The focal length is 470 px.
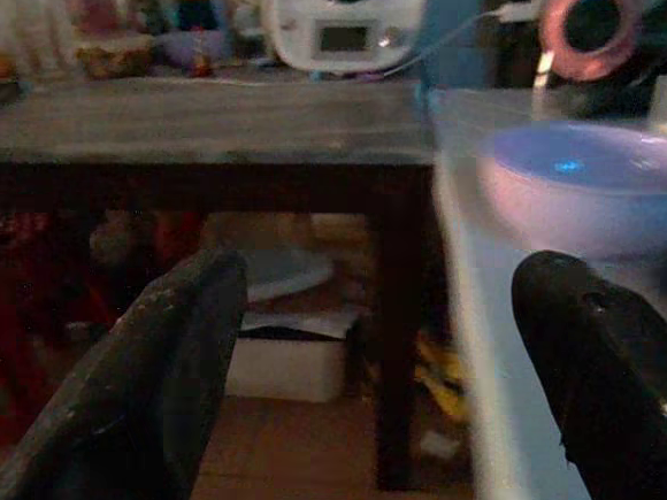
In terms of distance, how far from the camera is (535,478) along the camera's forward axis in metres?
0.175

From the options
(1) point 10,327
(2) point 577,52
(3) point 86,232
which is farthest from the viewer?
(3) point 86,232

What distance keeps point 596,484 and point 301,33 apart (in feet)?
2.771

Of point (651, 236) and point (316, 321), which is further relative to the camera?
point (316, 321)

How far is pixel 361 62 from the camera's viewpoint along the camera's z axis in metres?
0.778

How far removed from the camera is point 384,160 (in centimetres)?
49.8

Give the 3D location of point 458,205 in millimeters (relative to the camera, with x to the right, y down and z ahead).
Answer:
(102, -37, 379)

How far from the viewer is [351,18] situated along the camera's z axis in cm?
78.9

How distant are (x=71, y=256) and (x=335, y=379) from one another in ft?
1.906

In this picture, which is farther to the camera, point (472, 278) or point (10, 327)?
point (10, 327)

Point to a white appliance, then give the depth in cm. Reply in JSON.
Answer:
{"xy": [342, 21], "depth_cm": 79.2}

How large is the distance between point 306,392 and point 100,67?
753 mm

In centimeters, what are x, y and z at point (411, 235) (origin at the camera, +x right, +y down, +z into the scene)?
(9.2, -1.8, 55.0)

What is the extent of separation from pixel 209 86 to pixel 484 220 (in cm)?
60.6

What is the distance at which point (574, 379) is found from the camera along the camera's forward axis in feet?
0.246

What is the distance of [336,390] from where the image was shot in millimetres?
1014

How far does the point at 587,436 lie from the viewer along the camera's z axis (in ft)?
0.236

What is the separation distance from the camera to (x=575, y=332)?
2.94 inches
